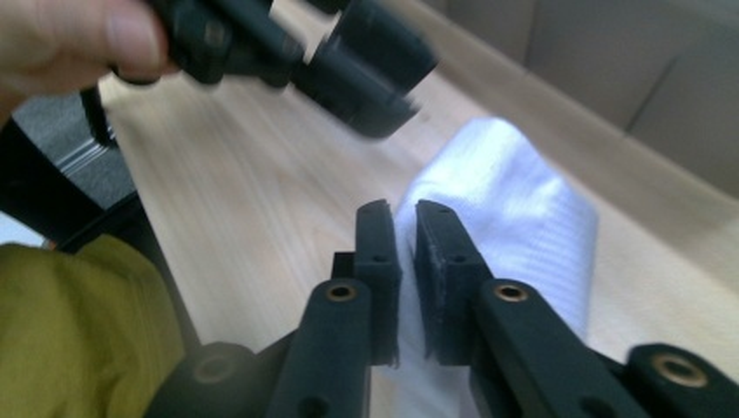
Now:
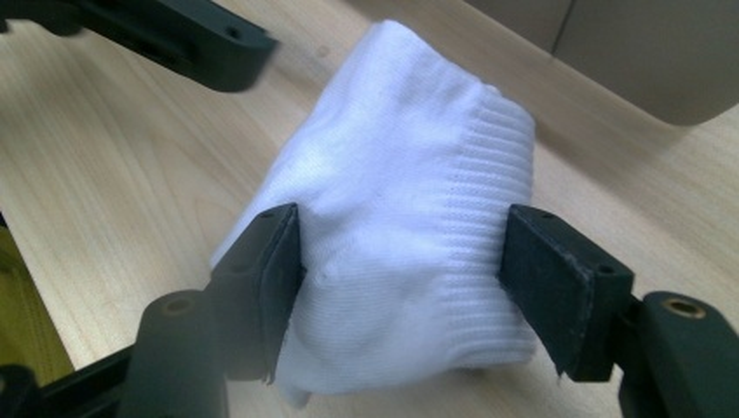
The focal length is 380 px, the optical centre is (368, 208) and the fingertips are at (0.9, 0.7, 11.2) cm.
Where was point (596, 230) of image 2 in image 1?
[665, 286]
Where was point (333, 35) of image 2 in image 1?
[434, 104]
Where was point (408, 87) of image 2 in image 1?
[511, 168]
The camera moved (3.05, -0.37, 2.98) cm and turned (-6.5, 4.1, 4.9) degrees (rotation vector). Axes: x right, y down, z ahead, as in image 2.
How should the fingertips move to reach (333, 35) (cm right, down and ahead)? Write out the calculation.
Same point in image 1: (434, 104)
Lens distortion: small
With the camera's turn undone = (434, 104) rotated by (6.5, -4.1, -4.9) degrees = (397, 53)
Shift in x = 397 − 333 = 64 px
Pixels from centre = 397 − 368 = 29 px
Depth = (focal length × move right − pixels from centre × move ahead) / shift = (380 × 3.05 − 29 × 2.98) / 64 = (1159 − 86.42) / 64 = 1072.58 / 64 = 16.8 cm
Right of the camera = (x − centre x) × depth / focal length = (333 − 368) × 16.8 / 380 = -1.5 cm
Down from the camera = (y − centre y) × depth / focal length = (35 − 208) × 16.8 / 380 = -7.6 cm
Offset = (right, down, depth) − fingertips = (-1.5, -7.6, 16.8) − (0.9, 0.7, 11.2) = (-2.4, -8.3, 5.6) cm
Between the fingers? no
